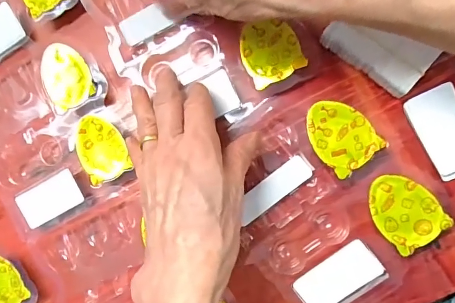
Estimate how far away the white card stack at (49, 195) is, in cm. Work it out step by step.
Edge pixels: (22, 214), (77, 183)
Physical size ≈ 5.3 cm
Size in pixels = √((77 − 22)² + (214 − 183)²) = 63 px
Focal length ≈ 380 px
Depth = focal length × physical size ÷ size in pixels = 380 × 5.3 ÷ 63 = 32.0 cm
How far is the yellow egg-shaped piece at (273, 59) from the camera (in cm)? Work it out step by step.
Edge pixels: (256, 22), (283, 81)
Physical size ≈ 4.6 cm
Size in pixels = √((283 − 256)² + (81 − 22)²) = 65 px
Depth = focal length × physical size ÷ size in pixels = 380 × 4.6 ÷ 65 = 26.9 cm
